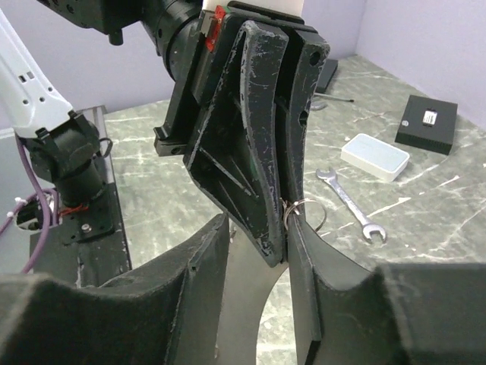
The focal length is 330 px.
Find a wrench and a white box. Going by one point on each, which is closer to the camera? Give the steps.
Wrench: at (371, 230), depth: about 48.6 cm
White box: at (371, 155), depth: about 58.6 cm
Compare the depths: 48.6 < 58.6
Closer: wrench
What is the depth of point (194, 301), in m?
0.078
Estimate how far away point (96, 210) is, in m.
0.514
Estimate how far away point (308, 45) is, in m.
0.164
